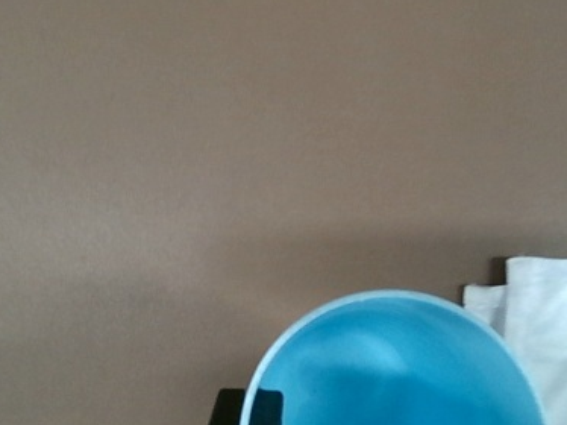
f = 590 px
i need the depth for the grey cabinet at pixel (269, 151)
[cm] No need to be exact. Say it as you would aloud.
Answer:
No grey cabinet visible
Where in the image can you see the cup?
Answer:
(416, 418)
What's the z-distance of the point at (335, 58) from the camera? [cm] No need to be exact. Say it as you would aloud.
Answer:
Thirty centimetres
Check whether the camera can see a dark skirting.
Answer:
No
